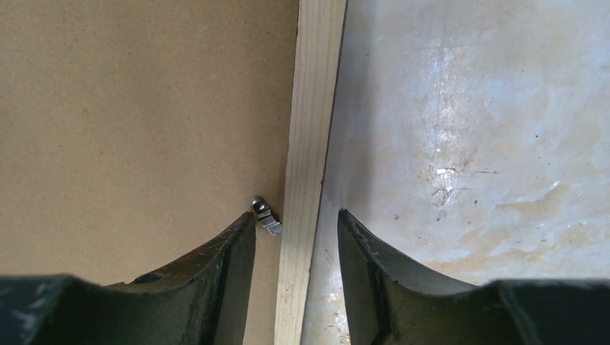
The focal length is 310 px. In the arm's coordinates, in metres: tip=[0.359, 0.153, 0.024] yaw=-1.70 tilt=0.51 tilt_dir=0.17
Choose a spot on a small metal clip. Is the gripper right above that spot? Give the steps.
Small metal clip: at (261, 208)
Going straight down, the gripper lands at: (296, 217)
Gap right in the picture ≈ -0.018 m
Gap up in the picture ≈ 0.003 m
Picture right, in the arm's axes = (cos(yaw), sin(yaw)) = (cos(-1.70), sin(-1.70)) = (-0.129, -0.992)
Picture up, in the arm's axes = (-sin(yaw), cos(yaw)) = (0.992, -0.129)
Move = gap right × picture right + gap up × picture up = -0.018 × (-0.129, -0.992) + 0.003 × (0.992, -0.129) = (0.005, 0.017) m
Goal = tip + move = (0.359, 0.153) + (0.005, 0.017) = (0.364, 0.170) m
Distance to move = √(0.005² + 0.017²) = 0.018 m
Lined up (within 0.02 m)? 0.018 < 0.02, so yes
